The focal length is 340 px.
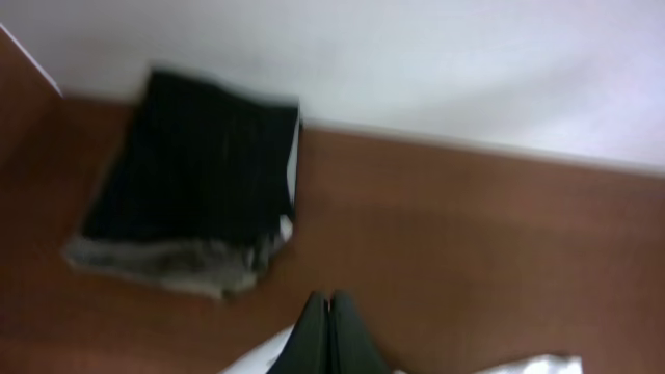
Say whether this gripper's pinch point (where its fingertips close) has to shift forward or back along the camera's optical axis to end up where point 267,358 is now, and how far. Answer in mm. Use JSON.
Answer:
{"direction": "forward", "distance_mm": 351}

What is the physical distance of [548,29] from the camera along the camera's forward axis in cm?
42.2

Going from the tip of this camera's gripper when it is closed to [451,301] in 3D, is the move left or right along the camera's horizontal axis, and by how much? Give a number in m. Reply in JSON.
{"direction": "right", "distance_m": 0.175}

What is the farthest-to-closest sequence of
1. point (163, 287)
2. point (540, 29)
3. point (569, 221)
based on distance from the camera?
point (569, 221), point (163, 287), point (540, 29)

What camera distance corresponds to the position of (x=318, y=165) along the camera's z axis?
60.1 cm

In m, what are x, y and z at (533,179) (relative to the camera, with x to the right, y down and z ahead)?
(0.367, -0.016, 0.616)

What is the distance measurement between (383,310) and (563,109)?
42.2 cm

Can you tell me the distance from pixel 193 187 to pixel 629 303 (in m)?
0.679

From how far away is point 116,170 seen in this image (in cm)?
47.2

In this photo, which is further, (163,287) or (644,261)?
(644,261)

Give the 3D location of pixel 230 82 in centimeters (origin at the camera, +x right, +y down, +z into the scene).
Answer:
(-17.6, -17.9, 57.1)

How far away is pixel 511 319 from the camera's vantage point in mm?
492

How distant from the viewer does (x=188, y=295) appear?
47.9 cm

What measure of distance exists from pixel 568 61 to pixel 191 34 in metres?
0.536

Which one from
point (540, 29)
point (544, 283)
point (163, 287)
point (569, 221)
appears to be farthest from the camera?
point (569, 221)

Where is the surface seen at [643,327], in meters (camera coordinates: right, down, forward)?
(0.461, 0.208, 0.498)

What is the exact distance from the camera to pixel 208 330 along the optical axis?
459mm

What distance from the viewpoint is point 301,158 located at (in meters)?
0.607

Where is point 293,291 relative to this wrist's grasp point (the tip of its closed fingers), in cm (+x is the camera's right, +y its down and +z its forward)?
(-5.8, 11.7, 39.7)

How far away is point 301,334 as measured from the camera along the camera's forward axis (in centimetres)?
6.9

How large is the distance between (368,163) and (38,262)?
530mm

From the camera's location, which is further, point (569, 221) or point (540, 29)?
point (569, 221)

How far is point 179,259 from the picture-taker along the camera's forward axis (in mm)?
451

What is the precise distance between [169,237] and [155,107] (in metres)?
0.214

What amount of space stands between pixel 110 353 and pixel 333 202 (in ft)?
1.225

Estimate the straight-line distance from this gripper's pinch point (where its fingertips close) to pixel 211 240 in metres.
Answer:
0.396

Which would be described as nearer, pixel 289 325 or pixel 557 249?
pixel 289 325
